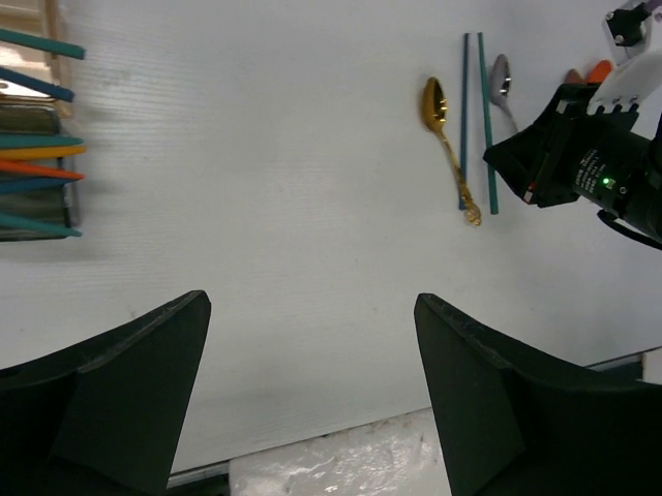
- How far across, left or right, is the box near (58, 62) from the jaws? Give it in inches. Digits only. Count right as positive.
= -6.1
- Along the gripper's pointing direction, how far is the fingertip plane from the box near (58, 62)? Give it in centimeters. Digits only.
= 15.7
